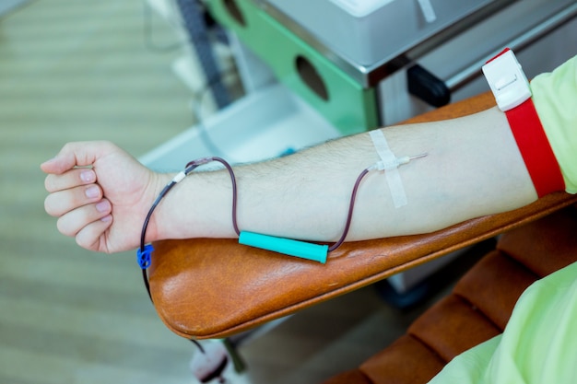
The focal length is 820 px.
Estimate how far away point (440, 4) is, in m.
0.755
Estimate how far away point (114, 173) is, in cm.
71.5
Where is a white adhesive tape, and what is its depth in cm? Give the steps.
Position in the image: (390, 168)
Opposite edges: (376, 130), (402, 205)
Size in the image = sqrt((402 - 376)**2 + (205 - 130)**2) = 79 px
Physical size ~ 6.6 cm
Distance from the camera = focal length * physical size / size in the image = 820 * 6.6 / 79 = 68.5 cm
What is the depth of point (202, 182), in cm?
71.9
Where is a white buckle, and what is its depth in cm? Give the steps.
Position in the image: (507, 80)
Opposite edges: (498, 54), (515, 106)
Size in the image = sqrt((515 - 498)**2 + (106 - 54)**2) = 55 px
Physical size ~ 4.4 cm
Distance from the camera = focal length * physical size / size in the image = 820 * 4.4 / 55 = 65.6 cm
